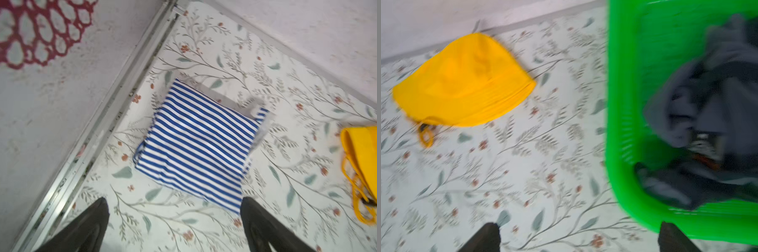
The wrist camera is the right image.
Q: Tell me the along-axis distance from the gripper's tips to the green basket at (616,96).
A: Around 16.5 cm to go.
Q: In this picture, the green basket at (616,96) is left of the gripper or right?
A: Pretty sure it's right.
